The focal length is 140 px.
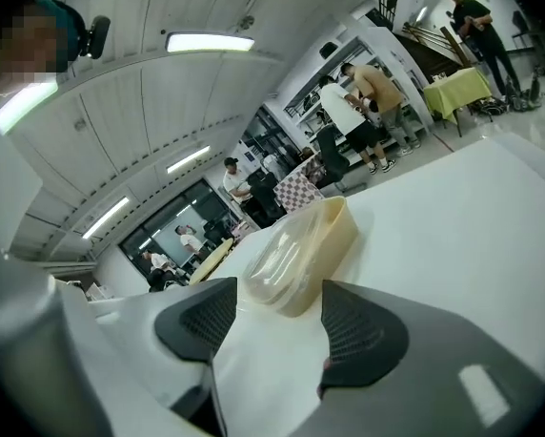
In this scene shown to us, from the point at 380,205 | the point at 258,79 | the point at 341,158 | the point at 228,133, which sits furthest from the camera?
the point at 228,133

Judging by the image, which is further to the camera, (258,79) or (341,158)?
(258,79)

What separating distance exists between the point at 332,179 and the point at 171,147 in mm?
3200

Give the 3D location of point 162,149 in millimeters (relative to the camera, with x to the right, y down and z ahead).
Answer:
(-2319, -1420, 2440)

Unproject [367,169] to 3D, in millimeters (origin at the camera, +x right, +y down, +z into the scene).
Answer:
(1637, -844, 2134)

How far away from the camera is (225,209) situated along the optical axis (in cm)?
513.5

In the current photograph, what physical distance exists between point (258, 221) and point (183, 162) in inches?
90.73

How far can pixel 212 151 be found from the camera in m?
4.44

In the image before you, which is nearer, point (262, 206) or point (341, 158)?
point (341, 158)

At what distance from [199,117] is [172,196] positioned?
2.73m

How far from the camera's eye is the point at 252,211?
2474 mm

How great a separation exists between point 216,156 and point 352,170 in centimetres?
452.6

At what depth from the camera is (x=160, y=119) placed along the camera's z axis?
70.68 inches

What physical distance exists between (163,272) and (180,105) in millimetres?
2932

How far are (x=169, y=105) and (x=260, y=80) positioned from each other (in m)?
2.23

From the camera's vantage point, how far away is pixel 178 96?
65.49 inches

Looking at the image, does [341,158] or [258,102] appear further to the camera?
[258,102]

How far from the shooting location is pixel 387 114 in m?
1.34

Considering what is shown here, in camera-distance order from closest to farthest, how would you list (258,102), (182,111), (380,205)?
(380,205) < (182,111) < (258,102)

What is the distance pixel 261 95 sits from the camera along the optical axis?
3.06 meters

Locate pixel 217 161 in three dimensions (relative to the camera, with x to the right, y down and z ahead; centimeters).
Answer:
(-203.0, -207.3, 494.0)

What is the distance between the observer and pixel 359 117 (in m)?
1.41

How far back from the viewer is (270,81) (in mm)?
2710
